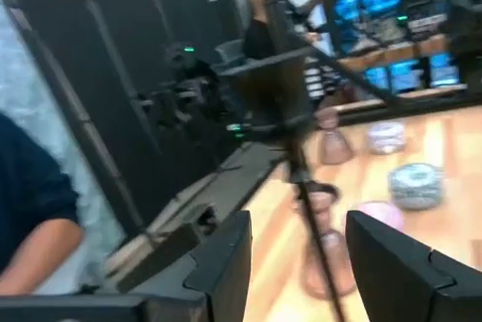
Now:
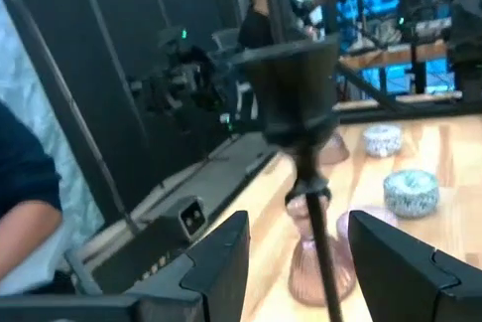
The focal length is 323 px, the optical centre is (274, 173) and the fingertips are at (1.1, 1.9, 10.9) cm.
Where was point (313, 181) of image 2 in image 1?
[300, 173]
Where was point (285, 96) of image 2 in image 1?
[265, 102]
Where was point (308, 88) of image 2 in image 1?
[285, 93]
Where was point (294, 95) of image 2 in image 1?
[276, 101]
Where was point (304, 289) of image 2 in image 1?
[320, 285]
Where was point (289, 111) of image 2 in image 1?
[271, 114]
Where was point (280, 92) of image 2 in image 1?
[260, 98]
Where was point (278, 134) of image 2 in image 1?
[263, 135]
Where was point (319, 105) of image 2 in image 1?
[297, 107]
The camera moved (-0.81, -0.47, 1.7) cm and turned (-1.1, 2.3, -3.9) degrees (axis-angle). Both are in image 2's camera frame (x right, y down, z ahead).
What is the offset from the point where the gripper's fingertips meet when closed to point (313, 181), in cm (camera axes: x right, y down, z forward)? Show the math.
In image 1: (300, 173)
Lens distortion: small
Without the rotation = (300, 173) rotated by (1.1, -2.3, 3.9) degrees = (287, 168)
Shift in x = 287 - 313 = -26 px
Pixels from centre = 287 - 274 = 13 px
Depth = (focal length * move right - pixels from centre * move ahead) / shift = (323 * (-0.81) - 13 * 1.7) / (-26) = (-261.63 - 22.1) / (-26) = -283.73 / (-26) = 10.9 cm
Right of the camera = (x - centre x) * depth / focal length = (313 - 274) * 10.9 / 323 = 1.3 cm
Down from the camera = (y - centre y) * depth / focal length = (181 - 173) * 10.9 / 323 = 0.3 cm
From the fingertips = (right, down, depth) - fingertips = (1.3, 0.3, 10.9) - (1.1, 1.9, 10.9) = (0.2, -1.6, 0.0) cm
Between the fingers? maybe
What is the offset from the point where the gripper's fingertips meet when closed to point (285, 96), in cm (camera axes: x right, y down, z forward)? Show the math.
In image 1: (265, 102)
Lens distortion: small
Without the rotation = (265, 102) rotated by (1.1, -2.3, 3.9) degrees = (257, 94)
Shift in x = 257 - 285 = -28 px
Pixels from centre = 257 - 274 = -17 px
Depth = (focal length * move right - pixels from centre * move ahead) / shift = (323 * (-0.81) - (-17) * 1.7) / (-28) = (-261.63 - (-28.9)) / (-28) = -232.73 / (-28) = 8.3 cm
Right of the camera = (x - centre x) * depth / focal length = (285 - 274) * 8.3 / 323 = 0.3 cm
Down from the camera = (y - centre y) * depth / focal length = (96 - 173) * 8.3 / 323 = -2.0 cm
From the fingertips = (right, down, depth) - fingertips = (0.3, -2.0, 8.3) - (1.1, 1.9, 10.9) = (-0.8, -3.9, -2.6) cm
Between the fingers? no
